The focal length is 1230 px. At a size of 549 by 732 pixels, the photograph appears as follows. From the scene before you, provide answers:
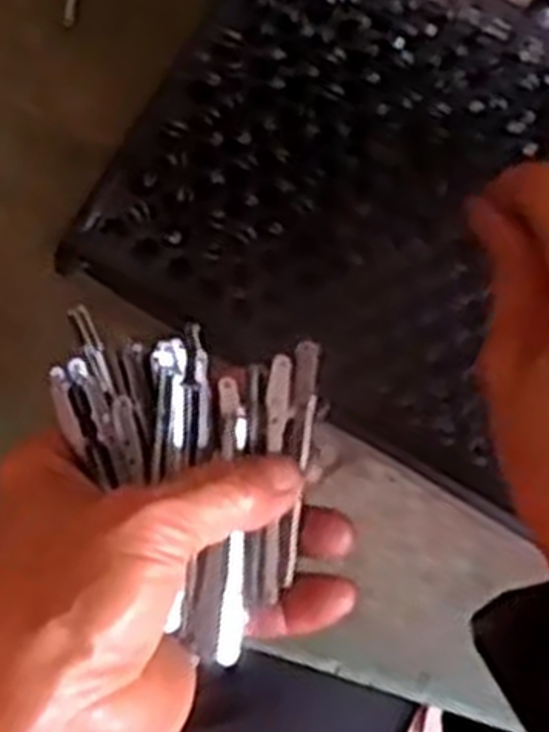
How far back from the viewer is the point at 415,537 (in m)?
0.441

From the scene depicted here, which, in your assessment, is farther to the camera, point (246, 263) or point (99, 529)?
point (246, 263)

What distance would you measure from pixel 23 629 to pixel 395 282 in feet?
0.516

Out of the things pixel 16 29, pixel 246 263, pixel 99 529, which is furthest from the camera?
pixel 16 29

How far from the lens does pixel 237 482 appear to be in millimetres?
322

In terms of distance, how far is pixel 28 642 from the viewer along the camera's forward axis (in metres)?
0.287

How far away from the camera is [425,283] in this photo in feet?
1.239

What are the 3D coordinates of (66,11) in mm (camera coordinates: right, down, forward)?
(-78, -134, 452)

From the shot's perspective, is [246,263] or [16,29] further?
[16,29]

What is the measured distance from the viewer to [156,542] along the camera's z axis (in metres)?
0.300

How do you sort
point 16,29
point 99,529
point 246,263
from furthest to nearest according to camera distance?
point 16,29 > point 246,263 > point 99,529

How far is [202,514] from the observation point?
312mm

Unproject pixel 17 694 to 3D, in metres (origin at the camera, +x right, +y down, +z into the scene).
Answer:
(-0.059, 0.076, 0.283)

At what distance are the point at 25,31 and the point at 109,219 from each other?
120mm

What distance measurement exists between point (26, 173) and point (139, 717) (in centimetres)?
21.9

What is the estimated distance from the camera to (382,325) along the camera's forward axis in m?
0.380

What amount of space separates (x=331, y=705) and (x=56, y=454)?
0.193 m

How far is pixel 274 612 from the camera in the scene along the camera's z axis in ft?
1.130

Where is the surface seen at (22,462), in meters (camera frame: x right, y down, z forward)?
(-0.069, 0.026, 0.332)

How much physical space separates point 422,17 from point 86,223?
12.6 cm

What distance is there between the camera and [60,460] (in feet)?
1.085

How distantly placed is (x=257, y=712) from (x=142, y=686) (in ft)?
0.495
